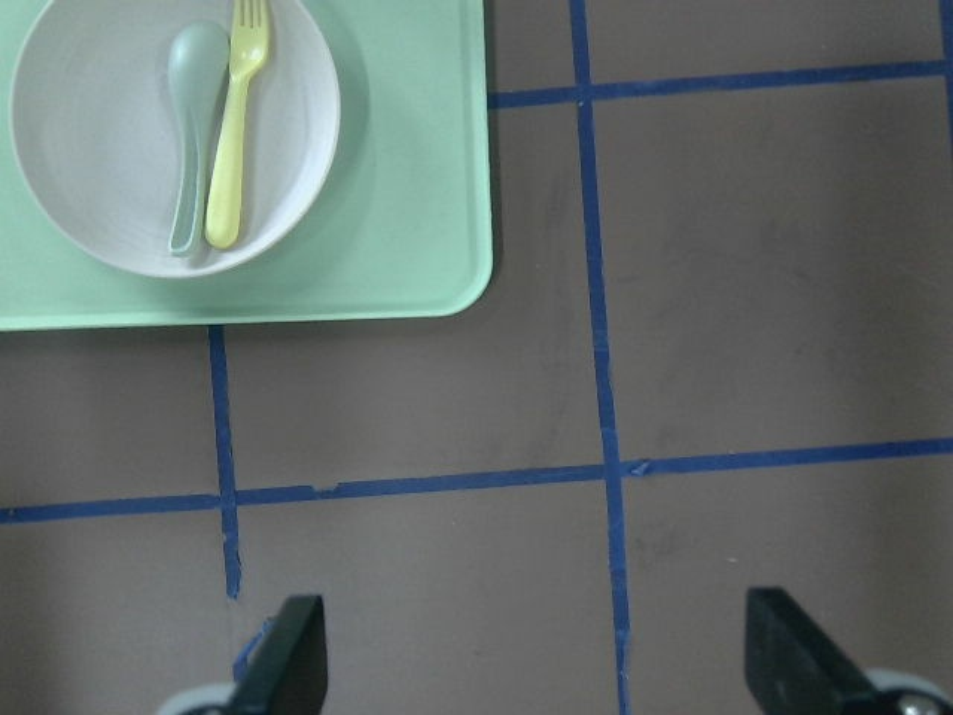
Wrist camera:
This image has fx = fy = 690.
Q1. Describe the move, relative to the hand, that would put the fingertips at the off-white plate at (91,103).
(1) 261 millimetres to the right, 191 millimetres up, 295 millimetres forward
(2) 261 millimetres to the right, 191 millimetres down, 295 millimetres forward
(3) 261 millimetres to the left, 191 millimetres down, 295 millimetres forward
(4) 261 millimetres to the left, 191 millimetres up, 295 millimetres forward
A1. 4

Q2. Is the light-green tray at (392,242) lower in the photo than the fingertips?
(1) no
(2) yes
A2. 1

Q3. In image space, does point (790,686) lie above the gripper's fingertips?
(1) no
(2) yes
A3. 1

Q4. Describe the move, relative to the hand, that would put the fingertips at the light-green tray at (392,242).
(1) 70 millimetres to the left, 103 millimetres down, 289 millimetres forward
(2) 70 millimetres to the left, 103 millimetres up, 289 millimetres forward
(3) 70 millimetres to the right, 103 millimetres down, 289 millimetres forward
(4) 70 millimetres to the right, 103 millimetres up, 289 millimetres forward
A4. 2

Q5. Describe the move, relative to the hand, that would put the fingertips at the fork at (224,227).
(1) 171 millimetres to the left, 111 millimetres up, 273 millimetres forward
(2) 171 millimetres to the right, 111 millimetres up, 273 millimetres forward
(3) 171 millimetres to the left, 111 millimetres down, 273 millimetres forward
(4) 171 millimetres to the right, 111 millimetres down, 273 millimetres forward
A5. 1

